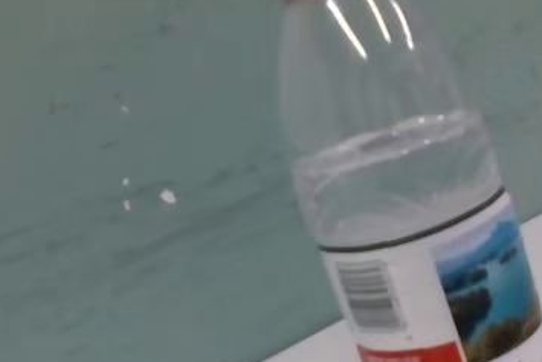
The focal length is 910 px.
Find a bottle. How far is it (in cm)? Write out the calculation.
Pixel: (409, 216)
Endpoints: (324, 259), (508, 197)
Size in pixels = sqrt((508 - 324)^2 + (259 - 197)^2) = 194 px
Physical size: about 6.1 cm
Distance = focal length * physical size / size in pixels = 910 * 6.1 / 194 = 28.6 cm
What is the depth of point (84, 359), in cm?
55.2
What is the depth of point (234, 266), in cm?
58.7
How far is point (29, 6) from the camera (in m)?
0.512
